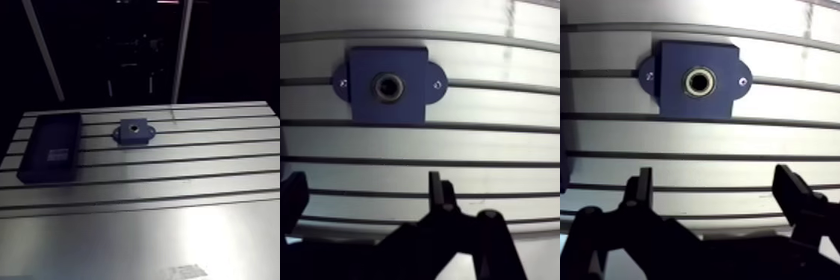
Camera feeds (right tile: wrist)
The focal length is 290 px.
**Along whichever side is longest, how long is the dark blue housing near (x=674, y=95)?**
4.7 in

**i need the depth for the dark blue housing near (x=674, y=95)**
10.9 in

